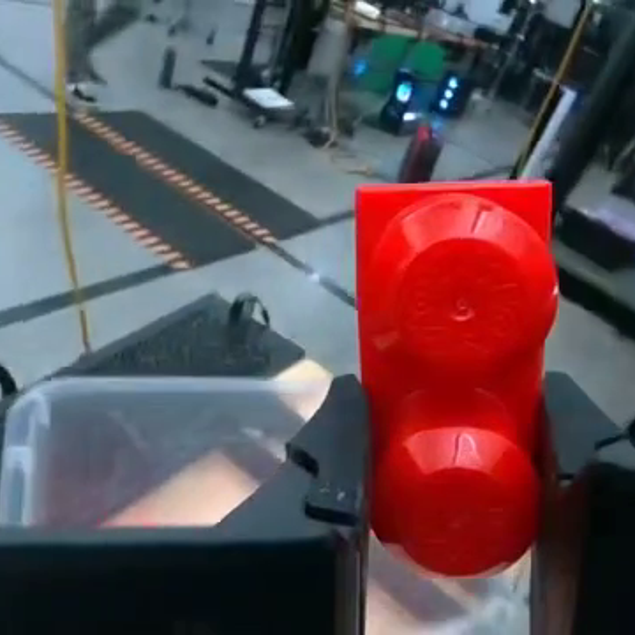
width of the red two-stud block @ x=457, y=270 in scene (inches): 1
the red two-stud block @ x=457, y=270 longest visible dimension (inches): 2
